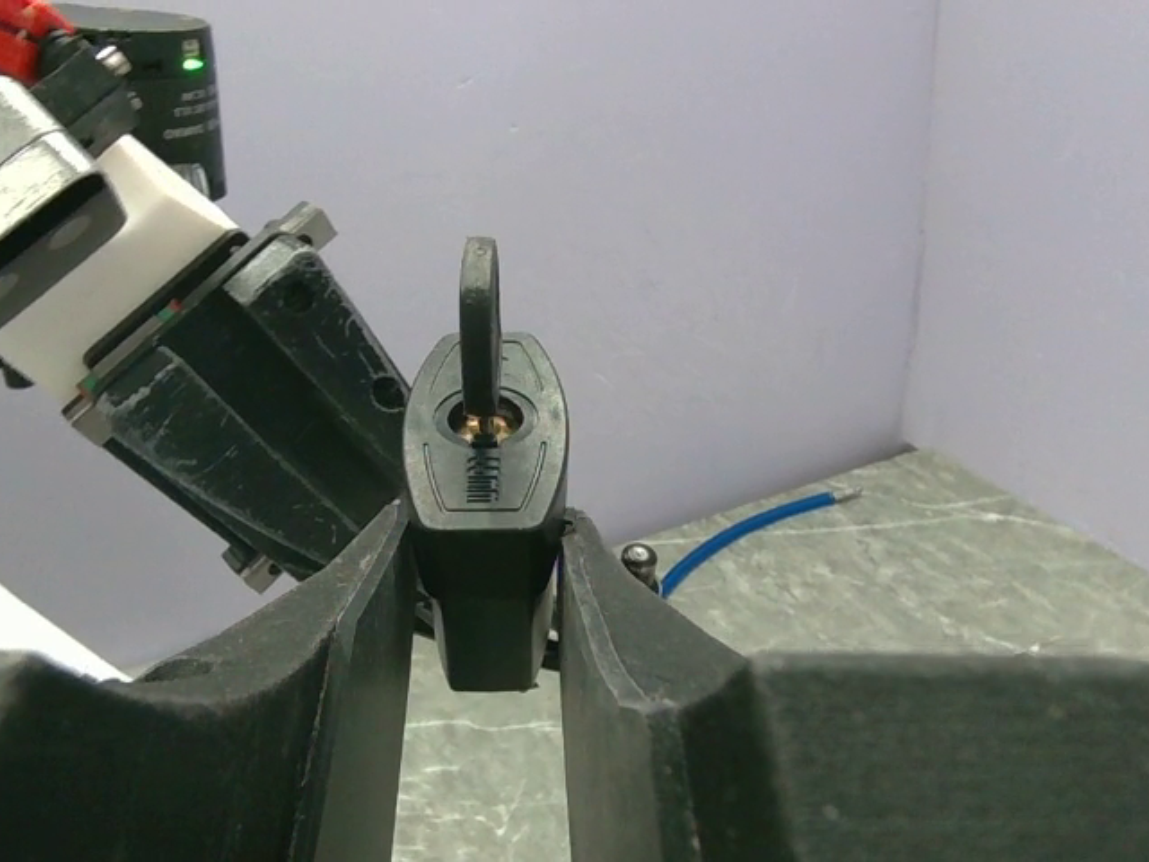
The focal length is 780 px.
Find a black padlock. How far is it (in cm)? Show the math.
Location: (485, 417)
Endpoints: (406, 465), (566, 465)
Span in pixels = 566 − 406 = 160 px
True span ≈ 2.6 cm
Distance from the camera = focal length × true span ÷ span in pixels = 780 × 2.6 ÷ 160 = 12.7 cm
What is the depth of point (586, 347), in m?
0.739
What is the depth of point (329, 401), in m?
0.193
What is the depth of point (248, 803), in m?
0.056
